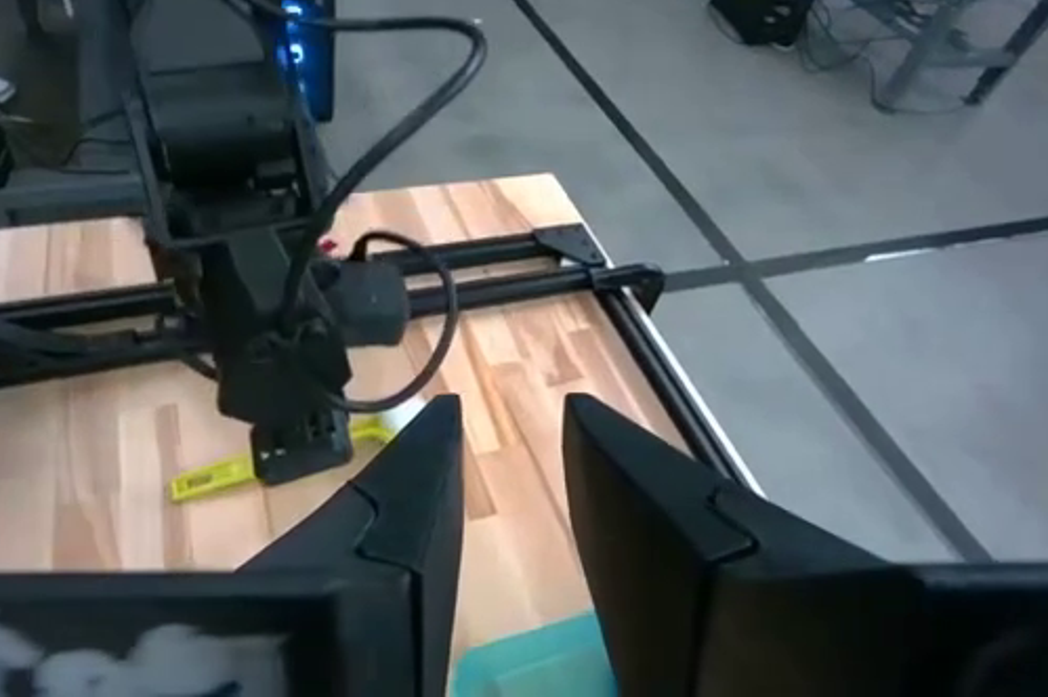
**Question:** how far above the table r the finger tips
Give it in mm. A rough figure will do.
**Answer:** ~396 mm

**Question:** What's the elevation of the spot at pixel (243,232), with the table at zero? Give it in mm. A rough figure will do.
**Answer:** ~266 mm

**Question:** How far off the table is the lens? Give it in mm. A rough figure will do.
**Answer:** ~488 mm

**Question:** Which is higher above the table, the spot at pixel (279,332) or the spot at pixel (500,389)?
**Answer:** the spot at pixel (279,332)

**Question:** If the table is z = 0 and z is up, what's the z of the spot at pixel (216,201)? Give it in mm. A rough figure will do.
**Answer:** ~270 mm

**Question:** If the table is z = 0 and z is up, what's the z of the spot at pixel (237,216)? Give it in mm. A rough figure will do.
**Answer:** ~268 mm

